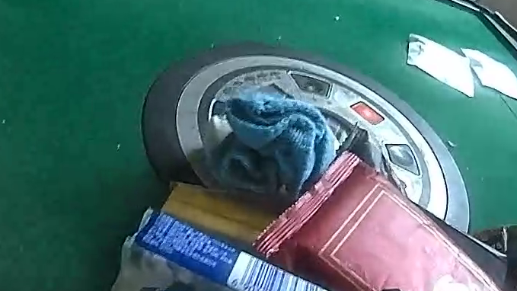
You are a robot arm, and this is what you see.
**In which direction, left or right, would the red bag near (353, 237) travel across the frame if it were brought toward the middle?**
Left.

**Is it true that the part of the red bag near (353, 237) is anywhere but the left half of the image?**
Yes.

